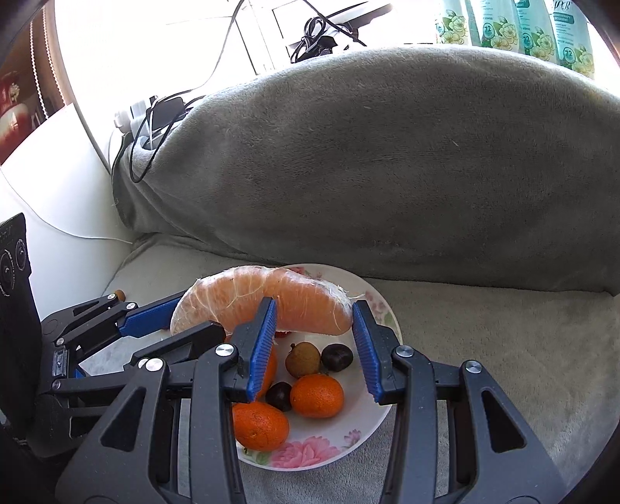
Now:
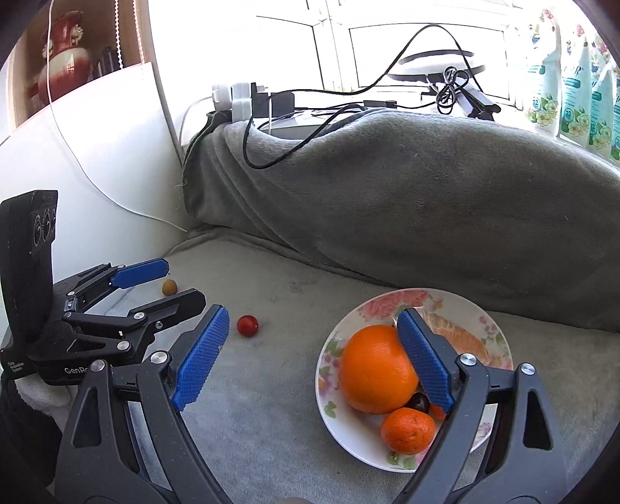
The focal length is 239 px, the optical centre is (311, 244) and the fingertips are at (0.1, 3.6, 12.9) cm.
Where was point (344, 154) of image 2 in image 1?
[181, 151]
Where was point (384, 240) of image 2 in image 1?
[247, 220]
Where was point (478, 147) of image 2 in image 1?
[288, 94]
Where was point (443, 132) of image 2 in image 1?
[249, 94]
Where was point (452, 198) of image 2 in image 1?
[277, 162]
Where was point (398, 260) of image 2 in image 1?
[273, 238]
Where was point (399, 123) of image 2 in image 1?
[212, 104]
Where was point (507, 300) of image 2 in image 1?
[417, 266]
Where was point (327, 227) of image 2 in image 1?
[210, 217]
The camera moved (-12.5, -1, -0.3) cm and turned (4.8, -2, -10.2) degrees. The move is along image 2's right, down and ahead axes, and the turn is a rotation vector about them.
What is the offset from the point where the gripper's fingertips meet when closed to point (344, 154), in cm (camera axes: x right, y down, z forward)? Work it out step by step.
Same point in image 1: (181, 151)
Lens distortion: too large to triangulate
Depth by eye ≈ 19.6 cm
Right of the camera ≈ 2.9 cm
Down from the camera ≈ -7.8 cm
From the fingertips = (right, down, depth) − fingertips = (2.9, -7.8, 19.6) − (0.1, 3.6, 12.9) = (2.8, -11.4, 6.7) cm
If I closed now, would that point be between the fingertips? no
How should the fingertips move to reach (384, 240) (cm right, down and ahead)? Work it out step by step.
Same point in image 1: (247, 220)
Lens distortion: small
With the camera's turn undone = (247, 220) rotated by (-4.8, 2, 10.2) degrees = (260, 230)
Shift in x = 260 − 384 = -124 px
Pixels from centre = 260 − 311 = -51 px
Depth = (focal length × move right − pixels from centre × move ahead) / shift = (239 × (-12.5) − (-51) × (-0.3)) / (-124) = (-2987.5 − 15.3) / (-124) = -3002.8 / (-124) = 24.2 cm
Right of the camera ≈ 7.6 cm
Down from the camera ≈ -0.5 cm
From the fingertips = (right, down, depth) − fingertips = (7.6, -0.5, 24.2) − (0.1, 3.6, 12.9) = (7.5, -4.1, 11.3) cm
If I closed now, would that point be between the fingertips? no
